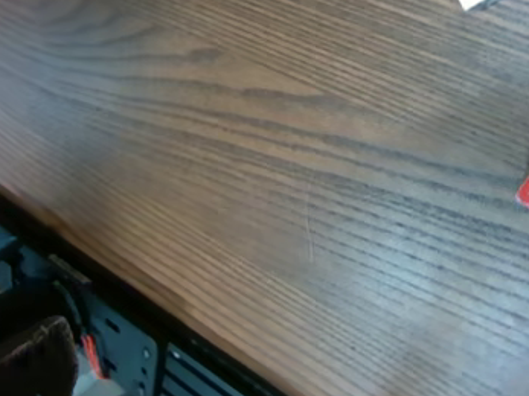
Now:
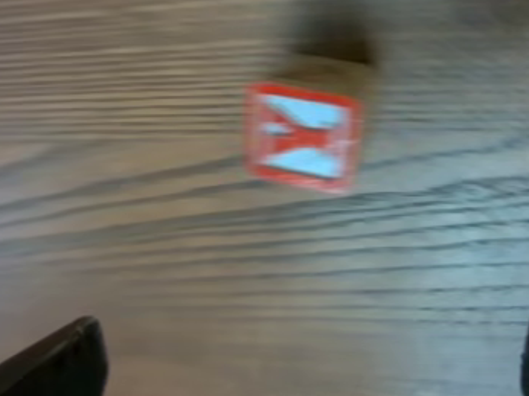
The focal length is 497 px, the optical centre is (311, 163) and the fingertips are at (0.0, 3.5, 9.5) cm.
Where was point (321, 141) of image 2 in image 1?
out of view
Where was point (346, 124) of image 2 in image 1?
out of view
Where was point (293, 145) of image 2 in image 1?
out of view
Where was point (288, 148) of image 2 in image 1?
out of view
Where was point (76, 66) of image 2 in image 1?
[388, 51]
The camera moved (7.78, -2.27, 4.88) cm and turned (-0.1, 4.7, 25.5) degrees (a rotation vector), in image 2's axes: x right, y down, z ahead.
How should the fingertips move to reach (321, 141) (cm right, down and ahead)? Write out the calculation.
In image 1: out of view, so can't triangulate
Depth ≈ 13.4 cm
Right of the camera = (x − centre x) × depth ÷ focal length = (321 − 311) × 13.4 ÷ 497 = 0.3 cm
Down from the camera = (y − centre y) × depth ÷ focal length = (141 − 163) × 13.4 ÷ 497 = -0.6 cm
From the fingertips = (right, down, depth) − fingertips = (0.3, -0.6, 13.4) − (0.0, 3.5, 9.5) = (0.3, -4.1, 3.9) cm
Between the fingers? no
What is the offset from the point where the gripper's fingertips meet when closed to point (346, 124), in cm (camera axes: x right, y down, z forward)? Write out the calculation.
In image 1: out of view, so can't triangulate
Depth ≈ 13.0 cm
Right of the camera = (x − centre x) × depth ÷ focal length = (346 − 311) × 13.0 ÷ 497 = 0.9 cm
Down from the camera = (y − centre y) × depth ÷ focal length = (124 − 163) × 13.0 ÷ 497 = -1.0 cm
From the fingertips = (right, down, depth) − fingertips = (0.9, -1.0, 13.0) − (0.0, 3.5, 9.5) = (0.9, -4.5, 3.5) cm
Between the fingers? no
